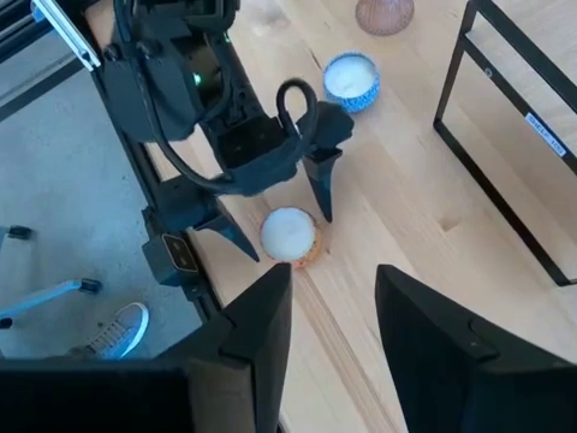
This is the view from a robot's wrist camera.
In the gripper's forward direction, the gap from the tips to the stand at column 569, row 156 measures 0.157 meters.
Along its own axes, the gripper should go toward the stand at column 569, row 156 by 0.165 meters to the right and 0.003 meters up.
